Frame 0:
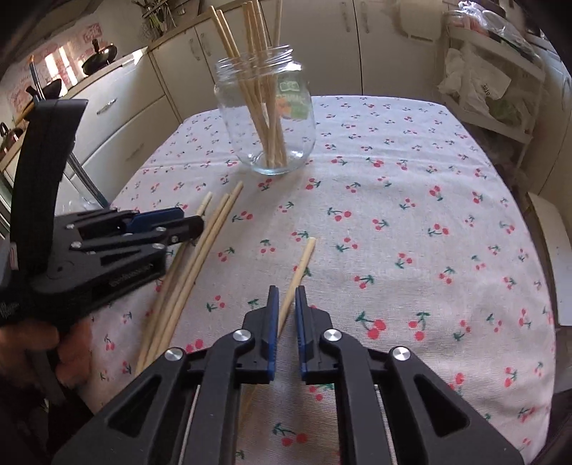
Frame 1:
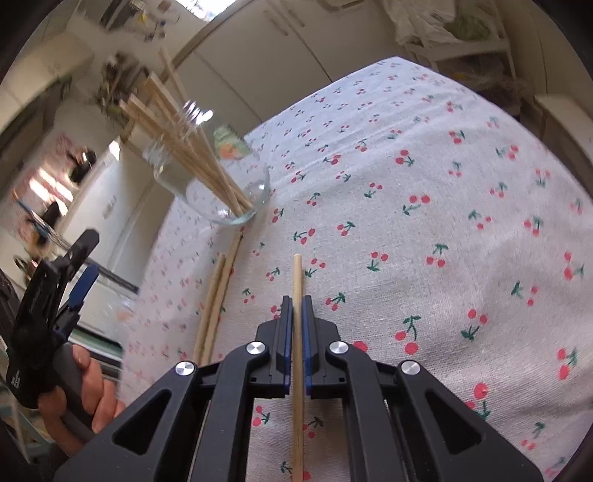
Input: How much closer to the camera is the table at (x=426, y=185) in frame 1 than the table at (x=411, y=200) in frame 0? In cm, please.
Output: 3.8 cm.
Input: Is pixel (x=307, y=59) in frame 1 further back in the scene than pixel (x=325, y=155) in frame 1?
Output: Yes.
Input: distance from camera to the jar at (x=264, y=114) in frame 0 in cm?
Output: 16.6 cm.
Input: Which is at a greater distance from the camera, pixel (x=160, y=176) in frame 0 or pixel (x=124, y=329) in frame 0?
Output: Pixel (x=160, y=176) in frame 0.
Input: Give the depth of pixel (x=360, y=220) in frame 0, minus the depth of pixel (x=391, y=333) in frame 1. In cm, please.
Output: 6.3 cm.
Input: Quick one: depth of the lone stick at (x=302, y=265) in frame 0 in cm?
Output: 14.5 cm.
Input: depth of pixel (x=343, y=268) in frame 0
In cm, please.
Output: 13.8 cm.
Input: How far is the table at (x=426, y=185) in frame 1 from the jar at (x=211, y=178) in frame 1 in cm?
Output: 17.2 cm.
